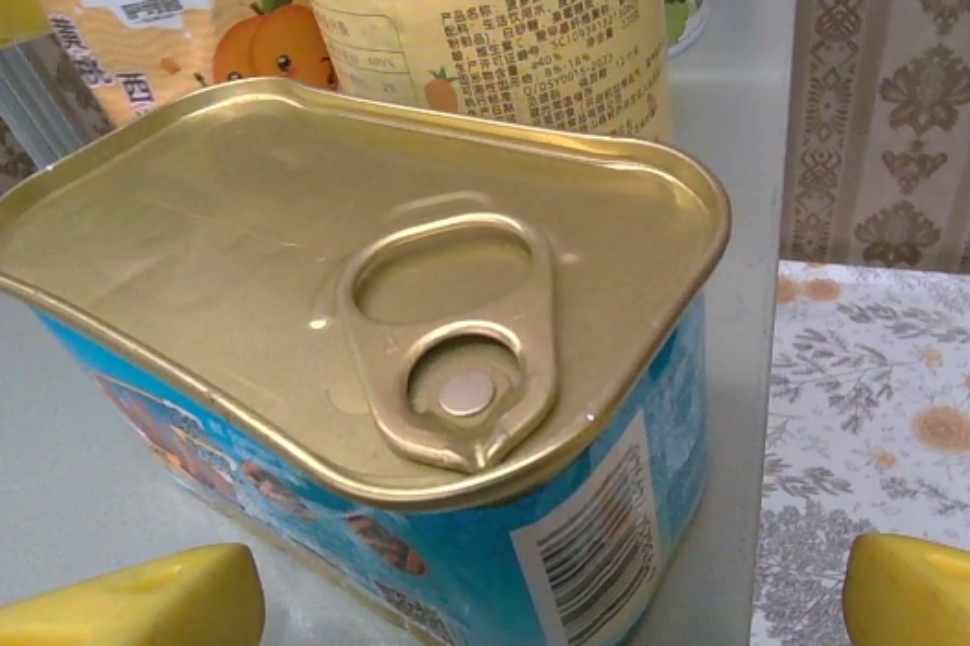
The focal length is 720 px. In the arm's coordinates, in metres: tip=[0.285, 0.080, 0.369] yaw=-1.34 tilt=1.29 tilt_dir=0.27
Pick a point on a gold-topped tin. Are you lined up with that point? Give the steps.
Gold-topped tin: at (375, 357)
Spot straight below the gripper: (554, 575)
Gap right in the picture ~ -0.011 m
Gap up in the picture ~ 0.001 m
Picture right, in the arm's axes = (cos(yaw), sin(yaw)) = (cos(-1.34), sin(-1.34)) = (0.229, -0.973)
Picture up, in the arm's axes = (-sin(yaw), cos(yaw)) = (0.973, 0.229)
Move = gap right * picture right + gap up * picture up = -0.011 * (0.229, -0.973) + 0.001 * (0.973, 0.229) = (-0.002, 0.011) m
Goal = tip + move = (0.285, 0.080) + (-0.002, 0.011) = (0.283, 0.091) m
Distance to move = sqrt((-0.002)**2 + 0.011**2) = 0.011 m
Lined up (within 0.02 m)? 0.011 < 0.02, so yes
